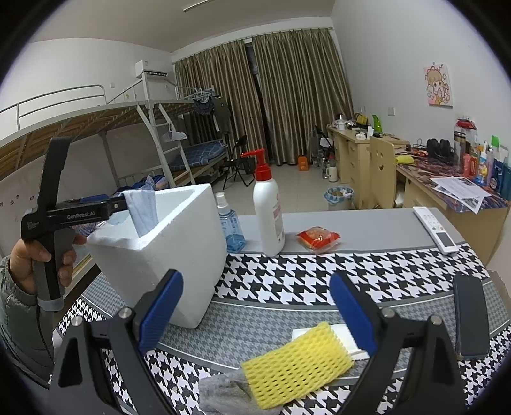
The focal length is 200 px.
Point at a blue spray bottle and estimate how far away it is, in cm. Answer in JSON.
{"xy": [232, 227], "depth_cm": 39.0}
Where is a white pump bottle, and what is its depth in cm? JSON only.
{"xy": [268, 217], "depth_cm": 33.3}
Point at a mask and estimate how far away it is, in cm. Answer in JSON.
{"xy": [142, 211], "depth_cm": 21.6}
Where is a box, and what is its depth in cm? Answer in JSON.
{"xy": [166, 255], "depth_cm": 20.4}
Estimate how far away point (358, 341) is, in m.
0.066
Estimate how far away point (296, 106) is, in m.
3.142
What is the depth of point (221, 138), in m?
3.569
